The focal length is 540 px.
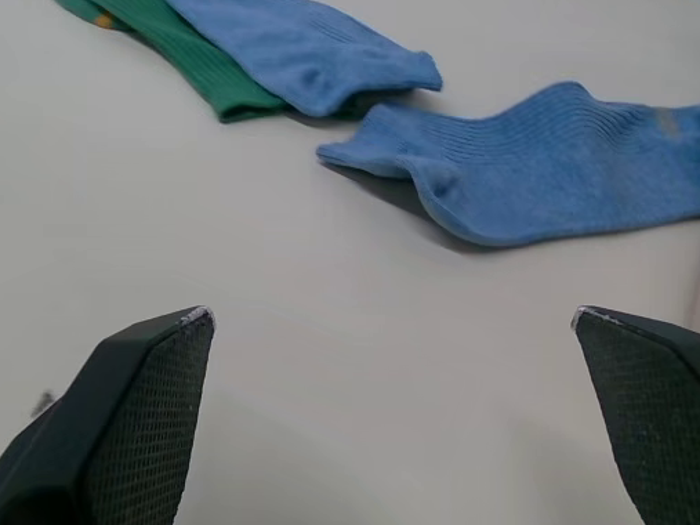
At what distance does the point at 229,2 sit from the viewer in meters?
0.33

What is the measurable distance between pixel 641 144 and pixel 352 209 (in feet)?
0.56

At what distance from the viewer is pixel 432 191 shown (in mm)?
210

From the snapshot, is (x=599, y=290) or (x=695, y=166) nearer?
(x=599, y=290)

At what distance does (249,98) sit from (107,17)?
11.8 cm

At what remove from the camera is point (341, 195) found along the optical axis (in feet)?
0.72

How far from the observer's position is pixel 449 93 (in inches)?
11.80

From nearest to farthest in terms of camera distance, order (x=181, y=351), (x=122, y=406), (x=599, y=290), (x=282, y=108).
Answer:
1. (x=122, y=406)
2. (x=181, y=351)
3. (x=599, y=290)
4. (x=282, y=108)

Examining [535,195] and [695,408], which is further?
[535,195]

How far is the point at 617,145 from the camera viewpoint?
0.910 ft

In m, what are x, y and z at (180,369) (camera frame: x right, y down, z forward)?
(-0.027, 0.017, 0.085)

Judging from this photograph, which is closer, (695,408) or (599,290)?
(695,408)

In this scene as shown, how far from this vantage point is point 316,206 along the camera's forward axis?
211mm

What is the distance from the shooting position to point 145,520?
6.9 centimetres

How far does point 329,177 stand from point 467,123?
8.8 cm

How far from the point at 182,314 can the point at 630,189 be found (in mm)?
227

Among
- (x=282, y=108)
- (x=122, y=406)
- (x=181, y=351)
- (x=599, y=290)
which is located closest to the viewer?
(x=122, y=406)

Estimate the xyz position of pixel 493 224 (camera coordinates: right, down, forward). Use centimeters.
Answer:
(5.7, -1.5, 21.5)

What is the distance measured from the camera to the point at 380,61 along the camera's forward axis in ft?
0.93

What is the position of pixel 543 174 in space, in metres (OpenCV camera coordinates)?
(0.089, -0.040, 0.248)

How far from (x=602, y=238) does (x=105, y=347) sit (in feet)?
0.67

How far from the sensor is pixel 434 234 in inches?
8.21

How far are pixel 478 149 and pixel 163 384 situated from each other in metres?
0.21
